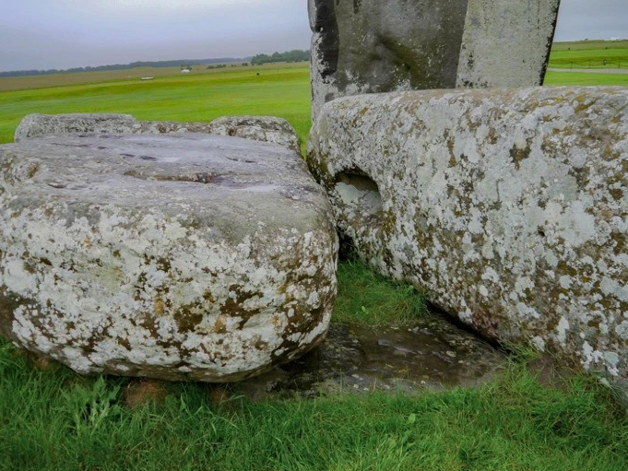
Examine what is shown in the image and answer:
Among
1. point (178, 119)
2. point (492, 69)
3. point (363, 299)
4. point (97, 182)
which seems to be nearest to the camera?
point (97, 182)

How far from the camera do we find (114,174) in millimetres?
3645

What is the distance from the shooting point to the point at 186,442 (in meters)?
2.69

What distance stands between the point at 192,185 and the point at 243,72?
53290 mm

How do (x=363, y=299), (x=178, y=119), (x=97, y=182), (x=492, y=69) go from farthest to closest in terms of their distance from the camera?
(x=178, y=119)
(x=492, y=69)
(x=363, y=299)
(x=97, y=182)

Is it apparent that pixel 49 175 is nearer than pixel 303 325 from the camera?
No

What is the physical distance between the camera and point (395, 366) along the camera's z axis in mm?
3426

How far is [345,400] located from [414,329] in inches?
45.0

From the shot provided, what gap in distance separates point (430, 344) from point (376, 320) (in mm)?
536

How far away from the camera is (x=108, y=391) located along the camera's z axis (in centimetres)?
292

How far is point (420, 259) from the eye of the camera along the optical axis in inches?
163

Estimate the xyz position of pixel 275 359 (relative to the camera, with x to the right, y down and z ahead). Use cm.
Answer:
(-22, 69, 286)

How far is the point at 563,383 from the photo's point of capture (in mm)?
3029

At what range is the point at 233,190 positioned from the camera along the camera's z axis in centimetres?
325

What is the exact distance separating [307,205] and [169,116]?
14.8 metres

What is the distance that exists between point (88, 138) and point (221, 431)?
365 cm

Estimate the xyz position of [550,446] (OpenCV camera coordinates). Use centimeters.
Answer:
(123, 110, 270)

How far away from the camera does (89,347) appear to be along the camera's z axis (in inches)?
107

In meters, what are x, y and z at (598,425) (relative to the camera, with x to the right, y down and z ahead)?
(1.50, 1.01, 2.76)

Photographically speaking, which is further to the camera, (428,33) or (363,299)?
(428,33)

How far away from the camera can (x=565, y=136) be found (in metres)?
2.92

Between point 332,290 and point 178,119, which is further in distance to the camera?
point 178,119

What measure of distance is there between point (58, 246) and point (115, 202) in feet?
1.20
